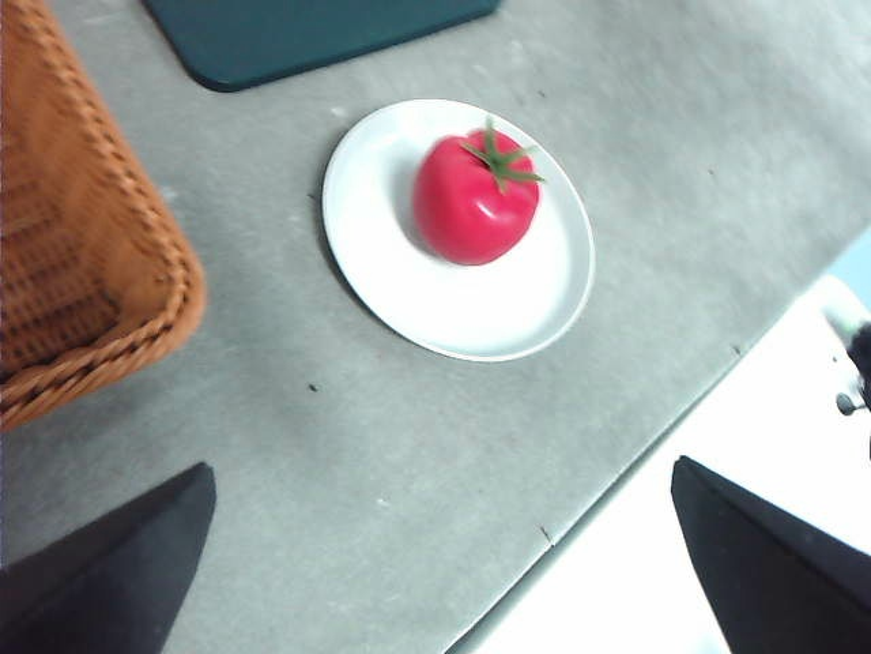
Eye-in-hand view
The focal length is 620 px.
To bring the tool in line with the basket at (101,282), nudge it left.
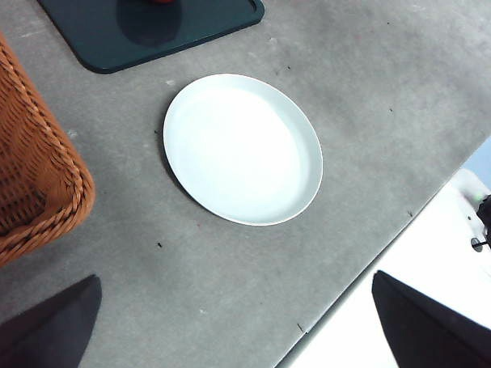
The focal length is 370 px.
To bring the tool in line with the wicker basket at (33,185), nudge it left.
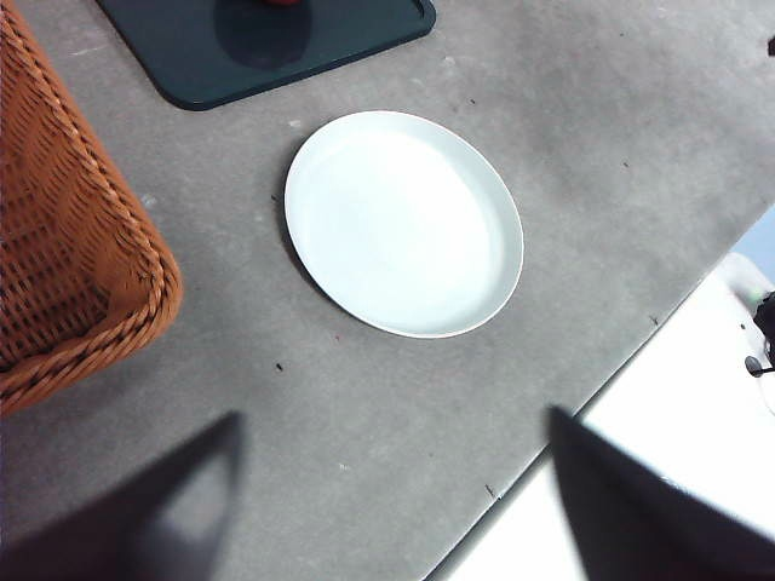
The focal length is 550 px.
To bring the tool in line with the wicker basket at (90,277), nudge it left.
